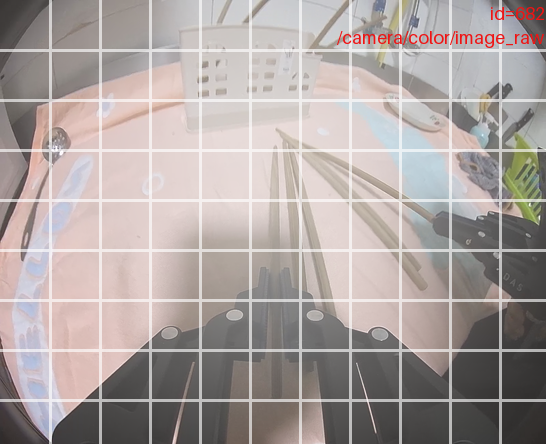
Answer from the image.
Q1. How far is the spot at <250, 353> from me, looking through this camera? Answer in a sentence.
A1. The camera sees the spot at <250, 353> at a depth of 6.6 centimetres.

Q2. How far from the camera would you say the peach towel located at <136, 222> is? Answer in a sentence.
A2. Measured from the camera, the peach towel located at <136, 222> is 15.3 centimetres away.

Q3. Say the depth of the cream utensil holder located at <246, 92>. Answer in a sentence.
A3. Seen from the camera, the cream utensil holder located at <246, 92> lies at a depth of 23.0 centimetres.

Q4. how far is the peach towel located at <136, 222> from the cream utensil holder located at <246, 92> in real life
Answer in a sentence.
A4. Between the cream utensil holder located at <246, 92> and the peach towel located at <136, 222>, the distance is 19.9 centimetres.

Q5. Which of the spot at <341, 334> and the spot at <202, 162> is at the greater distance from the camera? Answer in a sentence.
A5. Seen from the camera, of the spot at <341, 334> and the spot at <202, 162> the further one is the spot at <202, 162>.

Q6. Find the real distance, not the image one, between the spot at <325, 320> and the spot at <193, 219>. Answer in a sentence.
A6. The distance of the spot at <325, 320> from the spot at <193, 219> is about 12.9 centimetres.

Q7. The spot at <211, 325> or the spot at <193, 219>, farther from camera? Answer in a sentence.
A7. Of the spot at <211, 325> and the spot at <193, 219>, the one farther from the camera is the spot at <193, 219>.

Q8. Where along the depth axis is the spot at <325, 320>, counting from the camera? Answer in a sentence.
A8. The distance between the camera and the spot at <325, 320> comes out to 7.6 centimetres.

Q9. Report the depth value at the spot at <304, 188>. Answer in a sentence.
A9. The distance from the camera to the spot at <304, 188> is 19.9 centimetres.

